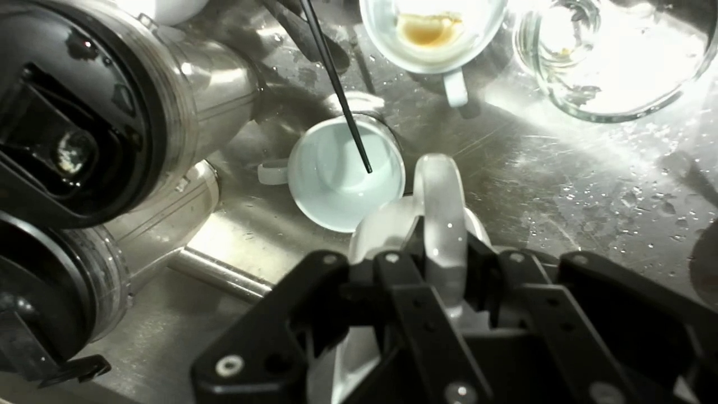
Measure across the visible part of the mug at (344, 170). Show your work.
True span ≈ 9.0 cm
Edge pixels: (297, 205), (392, 135)
Span in the image = sqrt((392 - 297)^2 + (205 - 135)^2) = 118 px
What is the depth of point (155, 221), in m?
0.274
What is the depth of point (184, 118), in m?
0.192
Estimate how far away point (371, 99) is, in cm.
35.0
